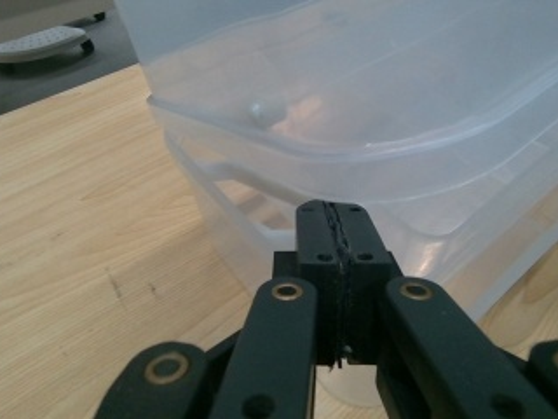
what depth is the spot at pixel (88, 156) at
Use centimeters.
36.0 centimetres

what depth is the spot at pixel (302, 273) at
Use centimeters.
8.0 centimetres

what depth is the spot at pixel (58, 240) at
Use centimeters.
29.8 centimetres

